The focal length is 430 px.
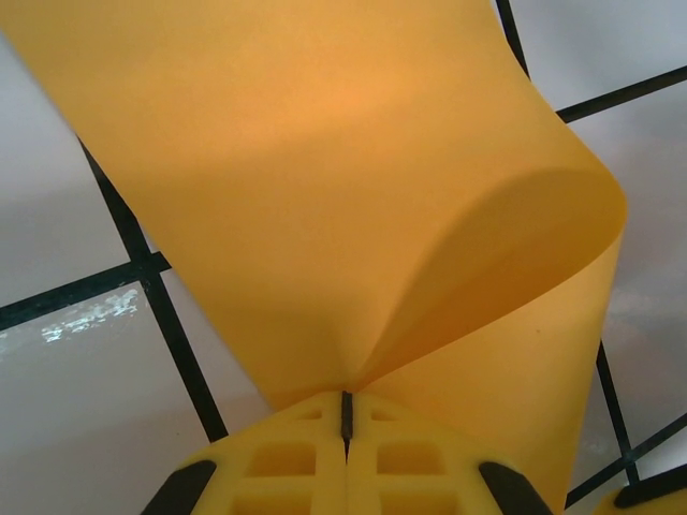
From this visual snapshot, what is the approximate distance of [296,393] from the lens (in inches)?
3.64

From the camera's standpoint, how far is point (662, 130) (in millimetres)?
123

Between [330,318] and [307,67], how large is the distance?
5.5 cm

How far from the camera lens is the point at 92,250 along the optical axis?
8.0 centimetres

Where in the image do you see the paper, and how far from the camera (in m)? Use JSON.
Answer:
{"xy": [322, 161], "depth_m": 0.093}

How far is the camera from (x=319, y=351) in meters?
0.093

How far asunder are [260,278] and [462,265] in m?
0.049

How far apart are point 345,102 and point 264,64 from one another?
0.061 ft

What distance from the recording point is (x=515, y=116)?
107 millimetres

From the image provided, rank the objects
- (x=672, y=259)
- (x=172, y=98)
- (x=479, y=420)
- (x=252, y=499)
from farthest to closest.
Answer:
(x=672, y=259)
(x=479, y=420)
(x=172, y=98)
(x=252, y=499)

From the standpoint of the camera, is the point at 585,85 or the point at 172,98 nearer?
the point at 172,98

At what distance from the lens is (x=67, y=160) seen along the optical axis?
7.9 centimetres

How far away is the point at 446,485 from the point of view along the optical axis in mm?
58

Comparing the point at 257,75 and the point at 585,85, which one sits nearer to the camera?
the point at 257,75

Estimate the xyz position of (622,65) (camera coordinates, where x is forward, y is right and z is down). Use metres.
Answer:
(0.118, 0.079, -0.054)

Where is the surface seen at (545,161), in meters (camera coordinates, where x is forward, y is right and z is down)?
(0.110, 0.053, -0.026)

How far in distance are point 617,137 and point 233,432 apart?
12.7 cm

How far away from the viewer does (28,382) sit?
7.8 cm
